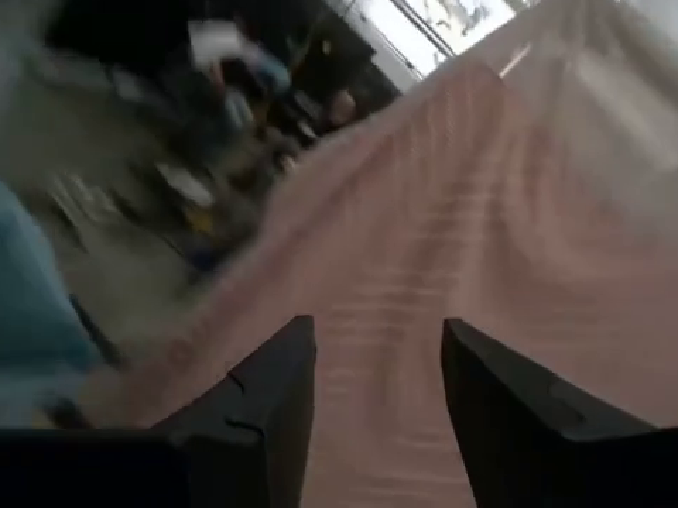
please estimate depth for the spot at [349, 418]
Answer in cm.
roughly 109.2 cm
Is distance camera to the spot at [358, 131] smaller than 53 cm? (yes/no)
no
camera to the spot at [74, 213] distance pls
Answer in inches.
roughly 80.9 in
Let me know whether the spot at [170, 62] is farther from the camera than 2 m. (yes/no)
yes
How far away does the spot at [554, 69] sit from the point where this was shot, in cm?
roughly 95.5 cm
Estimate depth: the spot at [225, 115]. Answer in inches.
roughly 113.7 in
